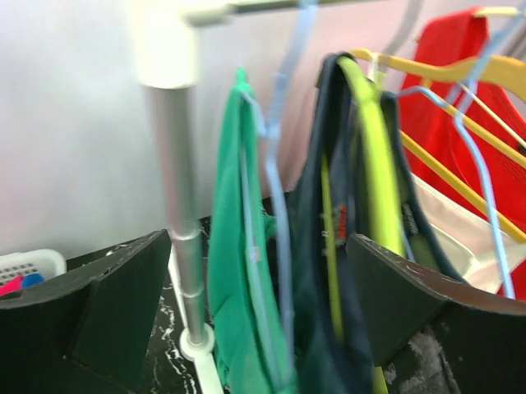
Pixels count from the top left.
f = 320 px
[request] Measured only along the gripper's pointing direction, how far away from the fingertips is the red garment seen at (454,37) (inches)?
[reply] It's 13.6in.
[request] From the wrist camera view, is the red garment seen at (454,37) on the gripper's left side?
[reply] nope
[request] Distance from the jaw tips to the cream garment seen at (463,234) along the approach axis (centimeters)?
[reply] Around 13.2cm to go.
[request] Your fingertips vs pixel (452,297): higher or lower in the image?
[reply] In the image, the fingertips appear higher than pixel (452,297).
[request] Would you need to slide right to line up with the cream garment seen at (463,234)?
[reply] yep
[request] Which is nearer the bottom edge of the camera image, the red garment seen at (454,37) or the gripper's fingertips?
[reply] The gripper's fingertips are closer to the bottom edge than the red garment seen at (454,37).
